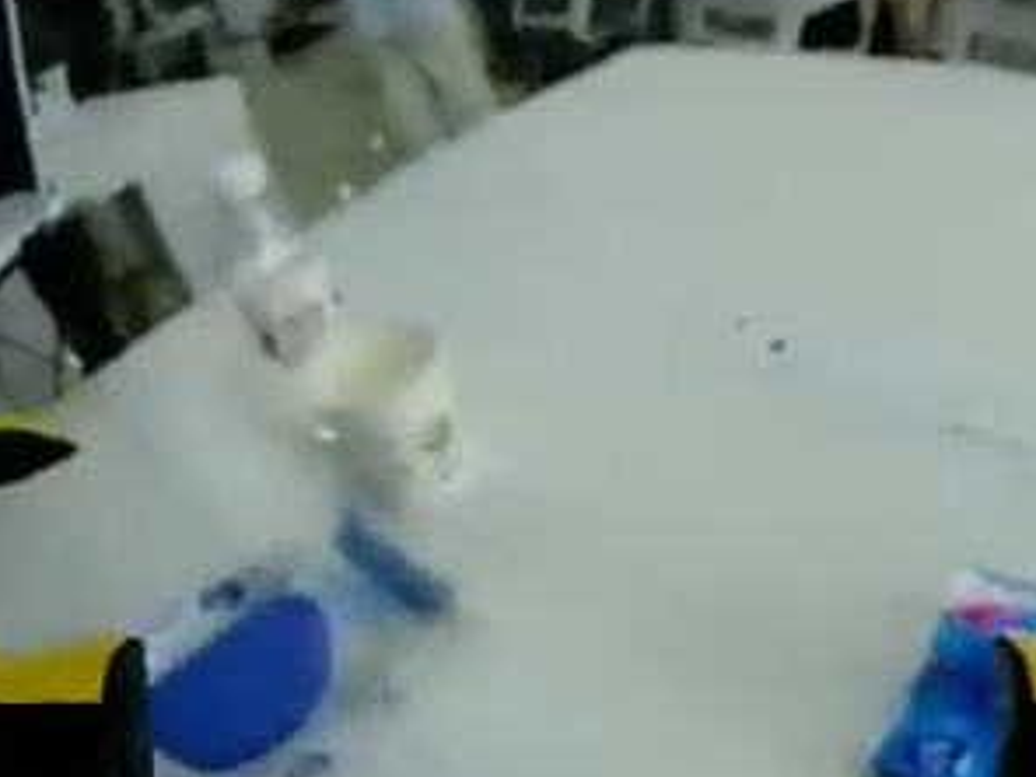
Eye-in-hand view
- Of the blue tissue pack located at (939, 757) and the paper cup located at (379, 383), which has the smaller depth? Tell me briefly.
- Looks like the blue tissue pack.
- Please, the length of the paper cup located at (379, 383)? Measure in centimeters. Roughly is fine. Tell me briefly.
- Approximately 9 centimeters.
